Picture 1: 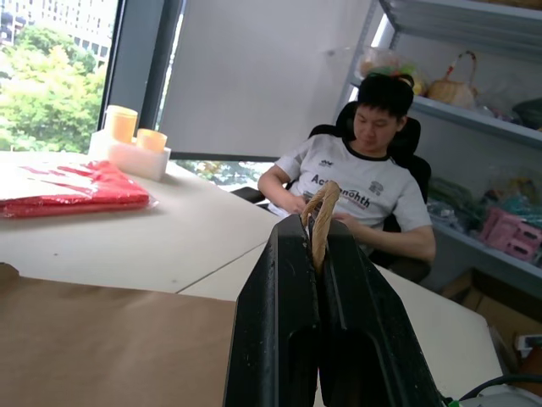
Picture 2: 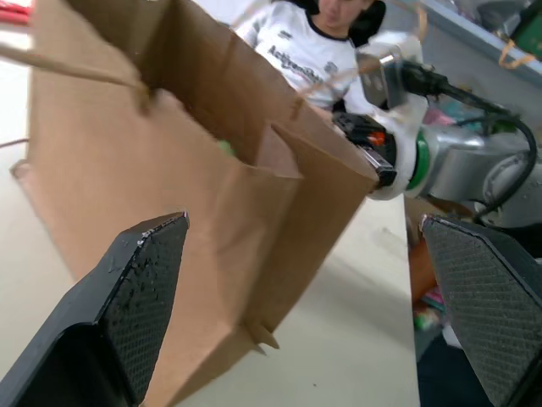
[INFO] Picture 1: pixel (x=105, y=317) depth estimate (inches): 11.5
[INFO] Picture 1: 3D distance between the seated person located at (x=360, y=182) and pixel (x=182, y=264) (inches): 32.6
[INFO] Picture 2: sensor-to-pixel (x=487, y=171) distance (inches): 10.6
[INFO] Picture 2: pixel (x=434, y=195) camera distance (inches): 11.2
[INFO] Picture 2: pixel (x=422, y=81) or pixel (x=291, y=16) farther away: pixel (x=291, y=16)
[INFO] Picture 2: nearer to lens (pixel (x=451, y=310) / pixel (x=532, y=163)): pixel (x=451, y=310)
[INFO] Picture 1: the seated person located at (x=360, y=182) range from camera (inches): 45.0
